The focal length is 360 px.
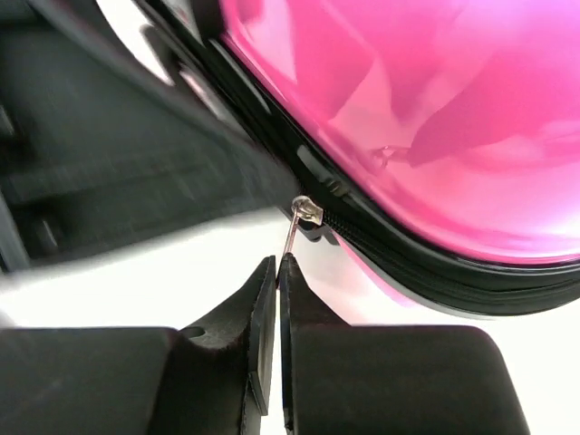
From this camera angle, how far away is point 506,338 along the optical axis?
0.24 meters

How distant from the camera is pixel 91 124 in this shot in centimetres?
9.7

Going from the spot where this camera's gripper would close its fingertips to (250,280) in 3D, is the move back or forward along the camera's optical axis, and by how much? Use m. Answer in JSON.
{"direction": "back", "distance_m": 0.034}

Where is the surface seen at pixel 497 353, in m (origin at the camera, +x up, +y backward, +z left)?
(-0.013, -0.033, -0.019)

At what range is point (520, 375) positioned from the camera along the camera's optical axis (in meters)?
0.23

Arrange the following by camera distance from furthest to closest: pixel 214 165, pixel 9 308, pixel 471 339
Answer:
1. pixel 9 308
2. pixel 214 165
3. pixel 471 339

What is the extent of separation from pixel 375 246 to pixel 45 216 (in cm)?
13.1

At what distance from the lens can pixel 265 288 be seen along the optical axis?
10.9 cm

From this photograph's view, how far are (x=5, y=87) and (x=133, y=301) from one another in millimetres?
250

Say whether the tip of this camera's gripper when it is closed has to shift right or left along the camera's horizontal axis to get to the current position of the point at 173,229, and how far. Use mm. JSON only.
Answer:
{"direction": "left", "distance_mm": 31}

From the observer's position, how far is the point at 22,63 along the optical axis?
8.8 cm

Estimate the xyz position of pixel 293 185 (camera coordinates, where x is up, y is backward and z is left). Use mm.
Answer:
(13, -132, 0)

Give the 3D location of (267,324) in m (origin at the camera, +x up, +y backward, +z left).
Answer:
(-0.028, -0.095, 0.006)

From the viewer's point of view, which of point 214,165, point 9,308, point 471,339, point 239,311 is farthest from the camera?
point 9,308

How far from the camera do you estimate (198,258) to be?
30.6 centimetres

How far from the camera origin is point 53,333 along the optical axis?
3.4 cm

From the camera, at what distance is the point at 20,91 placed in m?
0.09

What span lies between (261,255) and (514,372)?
0.20m

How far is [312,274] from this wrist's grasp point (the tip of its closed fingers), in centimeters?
13.3

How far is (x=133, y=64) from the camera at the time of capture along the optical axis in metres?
0.10

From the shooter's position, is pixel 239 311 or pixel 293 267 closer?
pixel 239 311

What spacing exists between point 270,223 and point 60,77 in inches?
8.62

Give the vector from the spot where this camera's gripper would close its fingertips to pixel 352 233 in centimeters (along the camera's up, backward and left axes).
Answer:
(1.3, -2.2, -3.4)

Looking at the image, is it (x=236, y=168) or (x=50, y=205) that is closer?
(x=50, y=205)

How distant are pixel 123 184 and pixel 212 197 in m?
0.03

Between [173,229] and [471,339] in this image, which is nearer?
[471,339]
